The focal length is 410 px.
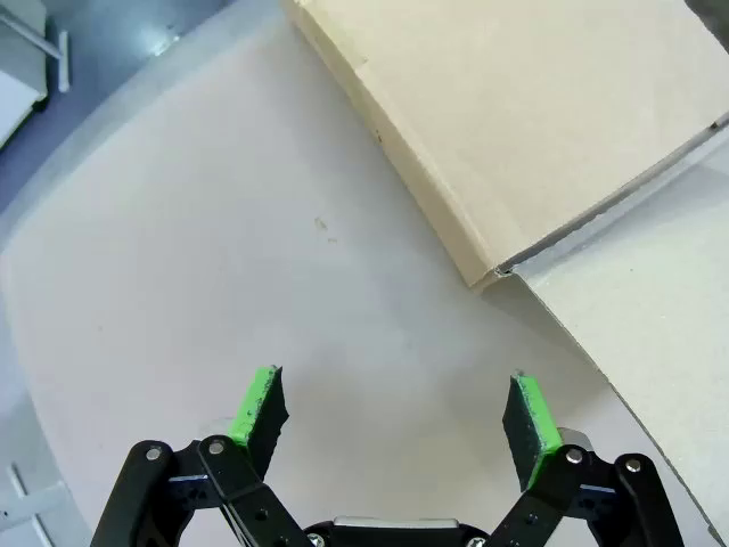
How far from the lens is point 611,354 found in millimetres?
94

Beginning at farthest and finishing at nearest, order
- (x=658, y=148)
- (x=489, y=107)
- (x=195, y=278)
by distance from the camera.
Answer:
1. (x=195, y=278)
2. (x=489, y=107)
3. (x=658, y=148)

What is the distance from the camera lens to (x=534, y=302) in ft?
0.751

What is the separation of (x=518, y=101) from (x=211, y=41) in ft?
0.925

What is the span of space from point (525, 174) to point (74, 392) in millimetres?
354

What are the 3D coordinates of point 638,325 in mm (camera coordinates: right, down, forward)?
(75, 12, 95)

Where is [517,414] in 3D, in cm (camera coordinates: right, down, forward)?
(5.0, 4.4, 12.3)

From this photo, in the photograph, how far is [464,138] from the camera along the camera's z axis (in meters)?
0.131

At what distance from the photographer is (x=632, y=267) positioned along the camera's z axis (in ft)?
0.354

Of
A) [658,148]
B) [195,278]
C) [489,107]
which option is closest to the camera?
[658,148]

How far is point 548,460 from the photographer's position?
9.6 centimetres

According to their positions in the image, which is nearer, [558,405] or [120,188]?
[558,405]

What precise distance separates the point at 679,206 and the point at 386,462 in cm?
20.5

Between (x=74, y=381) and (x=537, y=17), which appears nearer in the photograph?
(x=537, y=17)

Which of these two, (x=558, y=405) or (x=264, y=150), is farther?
(x=264, y=150)

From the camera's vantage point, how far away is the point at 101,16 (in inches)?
53.32

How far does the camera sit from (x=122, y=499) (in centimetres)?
7.3

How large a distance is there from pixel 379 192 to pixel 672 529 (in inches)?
8.95

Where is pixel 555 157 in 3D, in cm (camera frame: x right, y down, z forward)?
(6.1, -3.9, 11.9)

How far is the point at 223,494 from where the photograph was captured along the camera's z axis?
0.259 feet

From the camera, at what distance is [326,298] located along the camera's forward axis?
0.818 ft

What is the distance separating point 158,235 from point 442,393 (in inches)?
8.77
